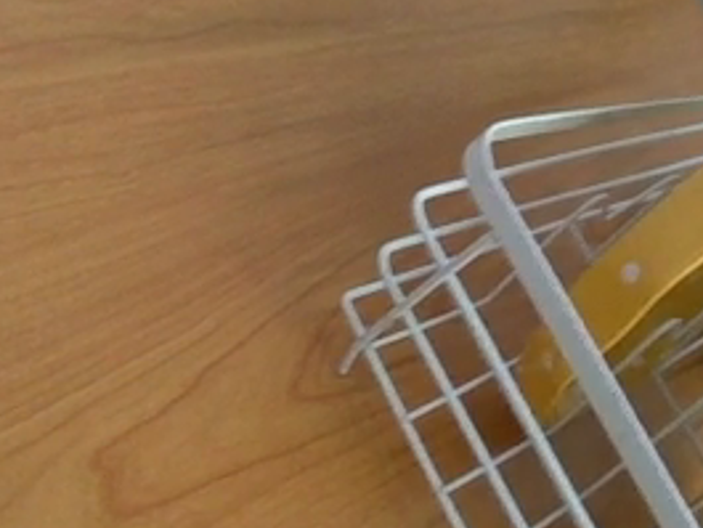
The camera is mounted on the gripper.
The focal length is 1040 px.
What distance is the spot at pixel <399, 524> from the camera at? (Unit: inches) The camera sees the spot at pixel <399, 524> at a depth of 15.2 inches.
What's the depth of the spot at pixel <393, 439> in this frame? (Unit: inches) The distance from the camera to the spot at pixel <393, 439> is 15.9 inches.
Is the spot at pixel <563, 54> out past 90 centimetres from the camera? nope
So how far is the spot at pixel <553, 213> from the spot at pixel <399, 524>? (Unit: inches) The distance separating the spot at pixel <553, 213> and the spot at pixel <399, 524> is roughly 9.0 inches.
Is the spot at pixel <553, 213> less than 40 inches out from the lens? yep
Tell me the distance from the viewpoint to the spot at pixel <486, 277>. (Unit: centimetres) In this image, the depth of the spot at pixel <486, 277> is roughly 49.3 centimetres.
